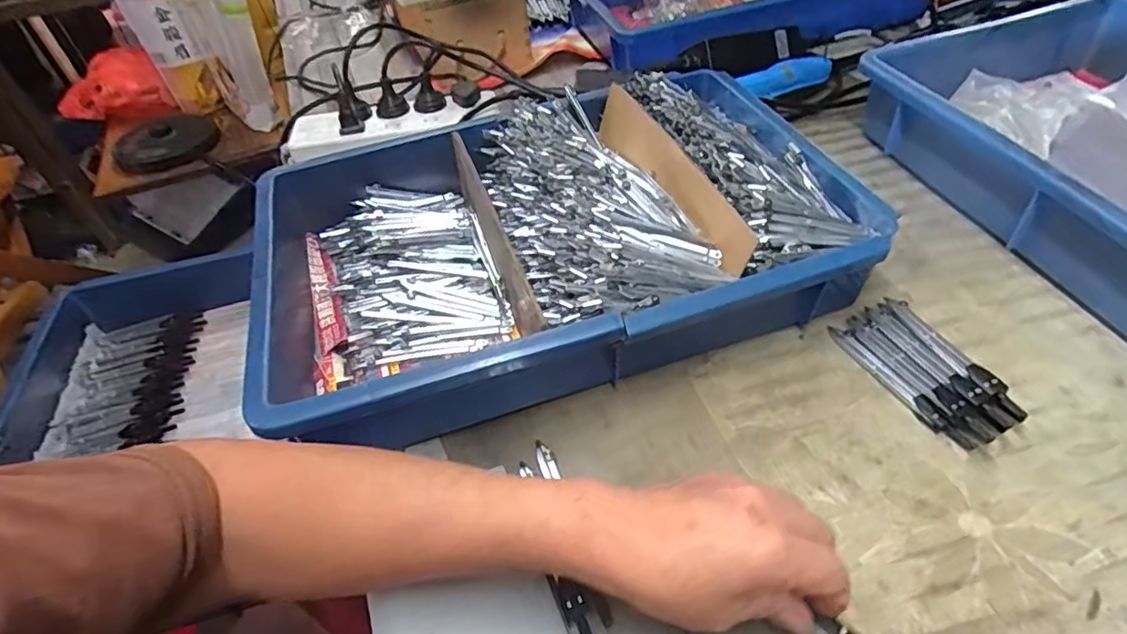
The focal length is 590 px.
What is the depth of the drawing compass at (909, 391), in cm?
39.7
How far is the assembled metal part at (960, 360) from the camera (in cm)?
40.2
